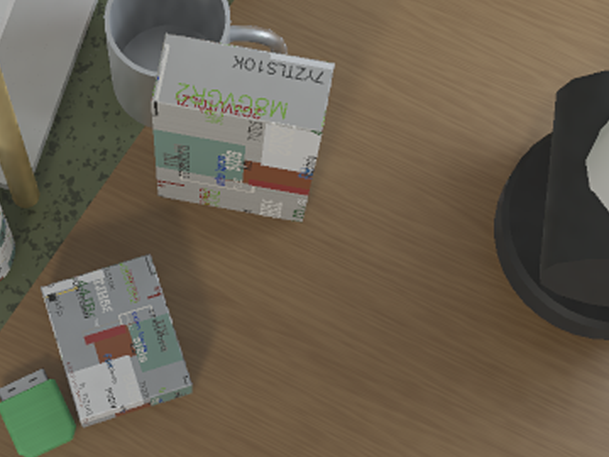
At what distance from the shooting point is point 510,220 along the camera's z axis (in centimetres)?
101.1

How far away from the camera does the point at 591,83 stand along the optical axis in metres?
0.942

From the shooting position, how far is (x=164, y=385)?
97.4cm

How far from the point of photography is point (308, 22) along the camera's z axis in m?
1.079

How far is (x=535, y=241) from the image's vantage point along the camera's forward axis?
3.309 feet

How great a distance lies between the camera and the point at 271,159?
0.930m

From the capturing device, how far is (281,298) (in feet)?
3.358
